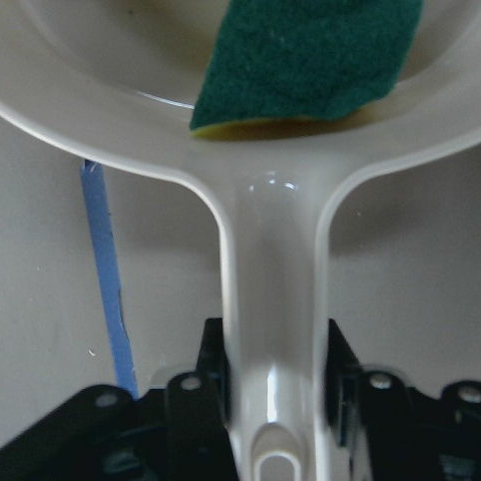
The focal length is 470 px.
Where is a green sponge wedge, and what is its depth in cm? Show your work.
Pixel: (292, 59)
Edges: (208, 67), (401, 67)
Size in pixels = 401 - 208 = 193 px
Physical size ≈ 6.2 cm
Distance from the camera = focal length × physical size / size in pixels = 470 × 6.2 / 193 = 15.1 cm
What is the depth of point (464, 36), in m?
0.168
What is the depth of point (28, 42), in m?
0.166
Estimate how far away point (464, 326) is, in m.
0.213
